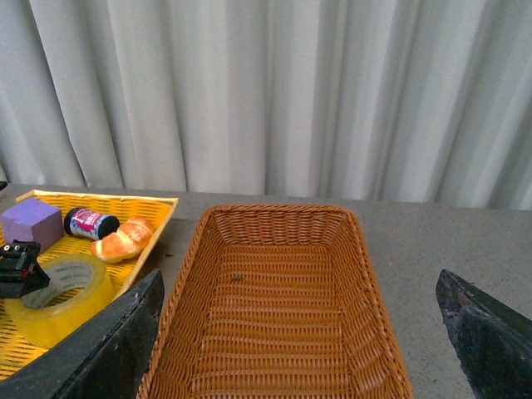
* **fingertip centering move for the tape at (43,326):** left 10.0 in, down 9.0 in
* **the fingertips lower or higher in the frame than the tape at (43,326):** higher
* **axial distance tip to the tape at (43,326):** 6.7 in
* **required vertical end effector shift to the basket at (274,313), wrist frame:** down 10.5 in
